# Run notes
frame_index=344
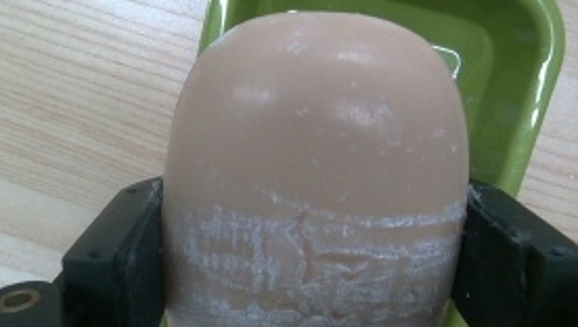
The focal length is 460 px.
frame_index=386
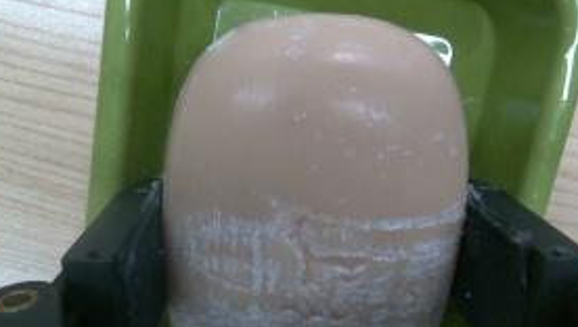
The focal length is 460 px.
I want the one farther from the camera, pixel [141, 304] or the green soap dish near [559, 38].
The green soap dish near [559, 38].
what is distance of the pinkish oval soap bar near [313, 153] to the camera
Around 69 millimeters.
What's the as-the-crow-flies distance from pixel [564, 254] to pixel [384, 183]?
Around 29 millimeters.
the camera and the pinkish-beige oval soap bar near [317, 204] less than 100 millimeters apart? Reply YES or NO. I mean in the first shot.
YES.
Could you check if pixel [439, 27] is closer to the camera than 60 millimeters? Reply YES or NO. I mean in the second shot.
NO.
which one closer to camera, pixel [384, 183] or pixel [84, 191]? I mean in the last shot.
Pixel [384, 183].
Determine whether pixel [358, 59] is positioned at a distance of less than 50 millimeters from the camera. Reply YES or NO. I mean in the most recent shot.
NO.
